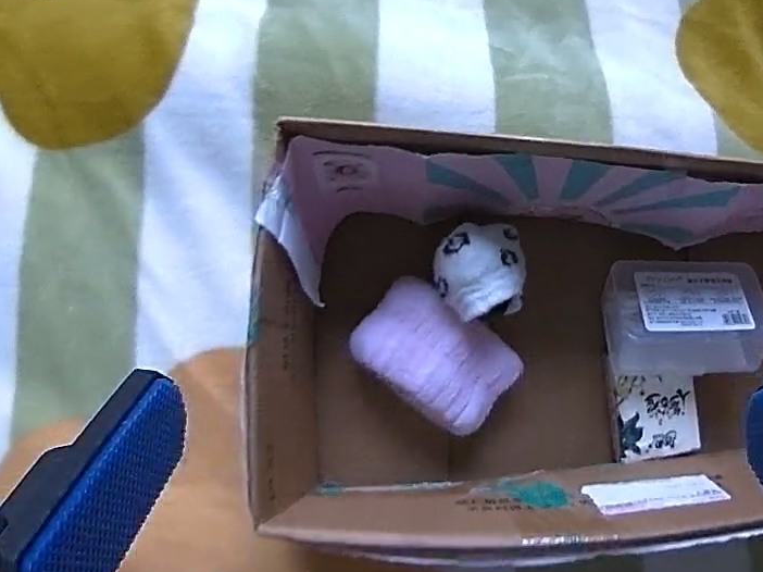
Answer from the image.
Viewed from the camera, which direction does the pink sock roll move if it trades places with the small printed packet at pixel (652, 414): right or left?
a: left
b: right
b: right
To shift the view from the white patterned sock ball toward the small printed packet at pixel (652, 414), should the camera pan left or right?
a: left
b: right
b: right
